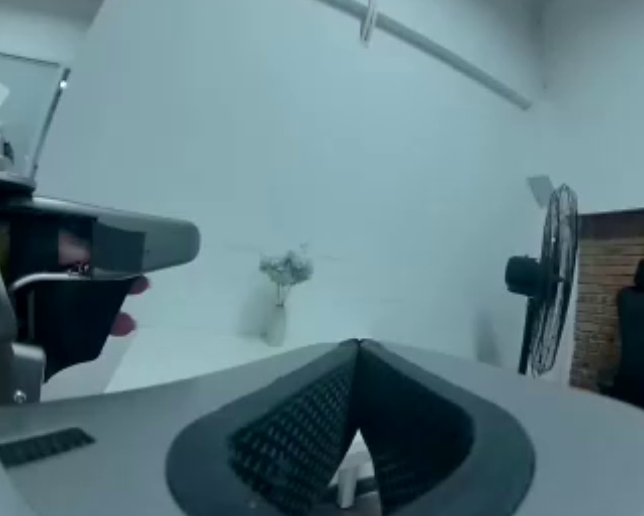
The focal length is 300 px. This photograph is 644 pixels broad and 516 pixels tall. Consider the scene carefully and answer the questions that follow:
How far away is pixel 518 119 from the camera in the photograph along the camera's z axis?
1517 millimetres

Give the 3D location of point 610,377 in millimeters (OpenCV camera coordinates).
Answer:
(1588, 779, 1279)

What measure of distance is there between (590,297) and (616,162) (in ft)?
2.683

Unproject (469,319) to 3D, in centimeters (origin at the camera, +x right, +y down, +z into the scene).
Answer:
(72.7, 32.9, 142.9)

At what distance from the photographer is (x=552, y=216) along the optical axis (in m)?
0.992

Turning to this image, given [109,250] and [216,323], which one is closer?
[109,250]

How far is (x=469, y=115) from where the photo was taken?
1.359 metres

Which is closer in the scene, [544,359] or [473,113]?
[544,359]

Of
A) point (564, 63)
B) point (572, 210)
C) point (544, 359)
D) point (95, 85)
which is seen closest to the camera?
point (95, 85)

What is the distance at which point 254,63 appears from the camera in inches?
38.10

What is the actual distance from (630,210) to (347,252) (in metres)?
1.532

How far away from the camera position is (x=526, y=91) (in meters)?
1.461

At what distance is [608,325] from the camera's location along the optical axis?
4.357ft

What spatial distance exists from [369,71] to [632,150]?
1.496 m

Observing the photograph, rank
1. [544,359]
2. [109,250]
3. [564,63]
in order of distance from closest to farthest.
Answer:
[109,250], [544,359], [564,63]

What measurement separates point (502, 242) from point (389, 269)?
756mm

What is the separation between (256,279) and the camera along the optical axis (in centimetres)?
105.0

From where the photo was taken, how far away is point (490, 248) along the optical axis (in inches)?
57.42

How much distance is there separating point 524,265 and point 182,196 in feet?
4.344

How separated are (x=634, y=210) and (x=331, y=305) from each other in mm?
1635

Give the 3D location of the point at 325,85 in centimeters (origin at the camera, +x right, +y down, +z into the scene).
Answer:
(-0.2, -67.0, 107.0)

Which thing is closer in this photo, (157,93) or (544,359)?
(157,93)

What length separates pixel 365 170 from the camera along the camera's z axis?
1.162 meters
